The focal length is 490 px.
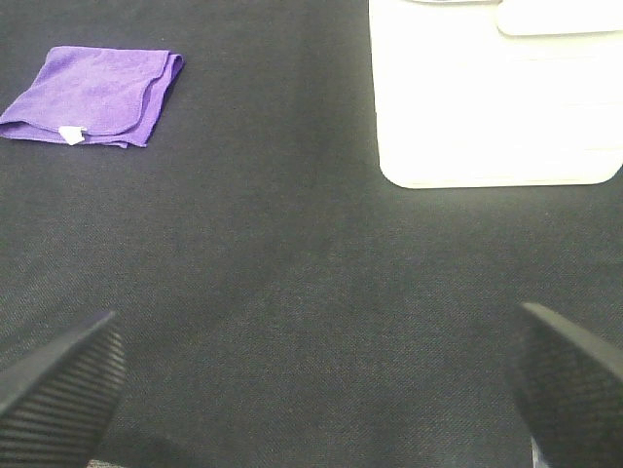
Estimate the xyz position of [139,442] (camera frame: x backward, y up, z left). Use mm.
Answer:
(-338, -154, 118)

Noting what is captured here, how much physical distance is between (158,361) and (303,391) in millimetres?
114

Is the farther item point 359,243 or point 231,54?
point 231,54

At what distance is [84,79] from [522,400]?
622 mm

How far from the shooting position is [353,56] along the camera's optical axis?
579mm

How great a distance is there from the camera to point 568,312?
36.8 cm

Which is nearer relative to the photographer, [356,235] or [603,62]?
[603,62]

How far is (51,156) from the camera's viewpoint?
51.9cm

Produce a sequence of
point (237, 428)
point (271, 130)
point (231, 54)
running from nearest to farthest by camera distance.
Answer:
point (237, 428) → point (271, 130) → point (231, 54)

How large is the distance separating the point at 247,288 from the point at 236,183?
0.385 feet

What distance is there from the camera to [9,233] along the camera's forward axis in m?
0.461

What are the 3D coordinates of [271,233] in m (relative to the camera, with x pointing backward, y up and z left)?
(-0.435, -0.015, 0.036)

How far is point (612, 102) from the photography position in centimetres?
36.5

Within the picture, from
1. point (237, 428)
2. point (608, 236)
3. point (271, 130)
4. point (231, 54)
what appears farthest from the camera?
point (231, 54)

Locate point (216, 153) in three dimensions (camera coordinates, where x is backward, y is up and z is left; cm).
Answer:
(-50.1, 6.5, 9.8)

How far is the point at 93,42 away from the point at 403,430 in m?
0.597

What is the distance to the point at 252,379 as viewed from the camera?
0.357 metres

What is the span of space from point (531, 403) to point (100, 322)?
0.088 metres

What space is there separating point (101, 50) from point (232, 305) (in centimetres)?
42.2

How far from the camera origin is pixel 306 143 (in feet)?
1.637

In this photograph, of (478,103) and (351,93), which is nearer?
(478,103)

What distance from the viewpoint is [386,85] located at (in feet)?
1.199

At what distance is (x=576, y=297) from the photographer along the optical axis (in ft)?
1.230
